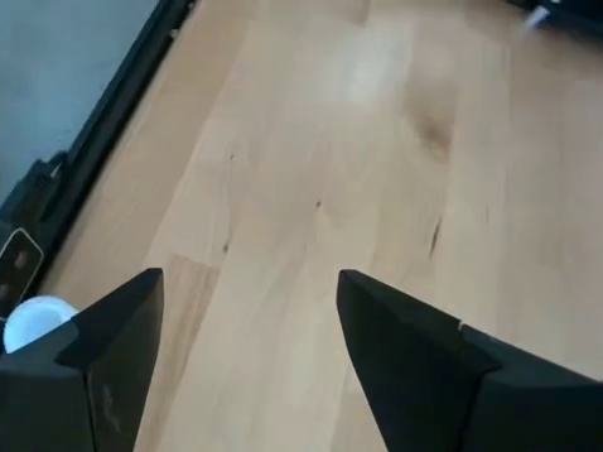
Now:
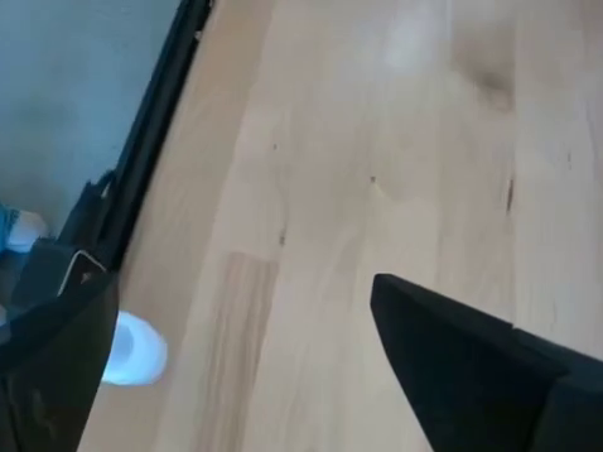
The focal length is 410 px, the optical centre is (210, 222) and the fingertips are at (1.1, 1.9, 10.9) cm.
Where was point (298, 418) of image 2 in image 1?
[219, 422]
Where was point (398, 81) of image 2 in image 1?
[353, 115]
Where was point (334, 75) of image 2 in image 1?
[298, 99]
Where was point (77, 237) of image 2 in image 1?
[18, 214]
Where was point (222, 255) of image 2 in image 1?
[165, 255]
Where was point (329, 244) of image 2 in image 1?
[271, 259]
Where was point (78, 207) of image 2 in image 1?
[24, 183]
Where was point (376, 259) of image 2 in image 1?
[312, 277]
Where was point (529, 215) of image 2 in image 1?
[449, 258]
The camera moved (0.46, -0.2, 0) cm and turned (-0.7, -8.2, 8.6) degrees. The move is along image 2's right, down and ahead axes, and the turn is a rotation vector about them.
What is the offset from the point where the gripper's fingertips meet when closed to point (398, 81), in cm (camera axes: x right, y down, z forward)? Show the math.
In image 1: (353, 115)
Lens distortion: small
With the camera's turn undone = (353, 115) rotated by (0.7, 8.2, -8.6) degrees = (403, 77)
Disparity in x = 403 - 398 = 5 px, too small to triangulate
Depth ≈ 30.6 cm
Right of the camera = (x - centre x) · depth / focal length = (398 - 210) · 30.6 / 410 = 14.0 cm
Down from the camera = (y - centre y) · depth / focal length = (81 - 222) · 30.6 / 410 = -10.5 cm
From the fingertips = (right, down, depth) - fingertips = (14.0, -10.5, 30.6) - (1.1, 1.9, 10.9) = (12.9, -12.4, 19.7) cm
Would the fingertips close on that exact spot? no
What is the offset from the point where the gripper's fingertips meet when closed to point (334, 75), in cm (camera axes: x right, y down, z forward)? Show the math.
In image 1: (298, 99)
Lens distortion: small
With the camera's turn undone = (298, 99) rotated by (0.7, 8.2, -8.6) degrees = (341, 72)
Disparity in x = 341 - 334 = 7 px, too small to triangulate
Depth ≈ 31.1 cm
Right of the camera = (x - centre x) · depth / focal length = (334 - 210) · 31.1 / 410 = 9.4 cm
Down from the camera = (y - centre y) · depth / focal length = (75 - 222) · 31.1 / 410 = -11.2 cm
From the fingertips = (right, down, depth) - fingertips = (9.4, -11.2, 31.1) - (1.1, 1.9, 10.9) = (8.3, -13.1, 20.2) cm
Would the fingertips close on that exact spot? no
